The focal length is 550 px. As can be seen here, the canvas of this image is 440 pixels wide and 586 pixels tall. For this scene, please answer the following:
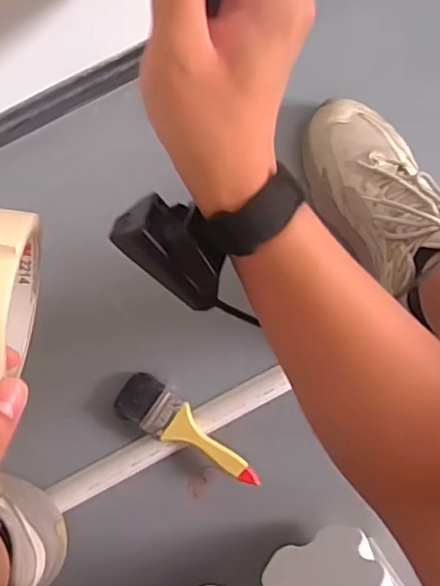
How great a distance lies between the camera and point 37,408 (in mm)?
622

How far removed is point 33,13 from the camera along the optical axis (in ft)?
0.962

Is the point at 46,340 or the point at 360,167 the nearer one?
the point at 360,167

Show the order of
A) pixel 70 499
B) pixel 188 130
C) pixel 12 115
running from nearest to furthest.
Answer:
pixel 188 130
pixel 12 115
pixel 70 499

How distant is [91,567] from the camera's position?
66.2 centimetres

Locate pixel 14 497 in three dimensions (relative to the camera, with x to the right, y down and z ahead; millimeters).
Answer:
(-205, 201, 584)

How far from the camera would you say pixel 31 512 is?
1.914ft

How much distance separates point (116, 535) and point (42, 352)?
8.88 inches

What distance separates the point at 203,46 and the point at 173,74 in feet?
0.057

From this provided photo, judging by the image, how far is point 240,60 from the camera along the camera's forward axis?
0.225m

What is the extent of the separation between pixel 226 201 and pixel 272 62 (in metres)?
0.070

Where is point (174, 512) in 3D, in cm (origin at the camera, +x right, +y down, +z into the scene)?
(-5.1, 24.5, 66.4)

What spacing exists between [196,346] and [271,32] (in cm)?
46.0

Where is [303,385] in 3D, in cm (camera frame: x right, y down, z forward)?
(5.0, 5.4, 34.4)

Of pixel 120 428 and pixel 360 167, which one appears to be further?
pixel 120 428

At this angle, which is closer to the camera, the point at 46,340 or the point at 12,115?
the point at 12,115

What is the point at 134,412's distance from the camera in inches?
24.02

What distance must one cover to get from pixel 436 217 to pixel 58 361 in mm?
425

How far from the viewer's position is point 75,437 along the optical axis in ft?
2.048

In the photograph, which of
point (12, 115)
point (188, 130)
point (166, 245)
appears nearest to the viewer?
point (188, 130)

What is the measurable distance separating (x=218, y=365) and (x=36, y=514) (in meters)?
0.237

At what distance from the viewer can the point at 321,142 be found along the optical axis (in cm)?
56.0

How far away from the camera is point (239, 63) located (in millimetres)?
226
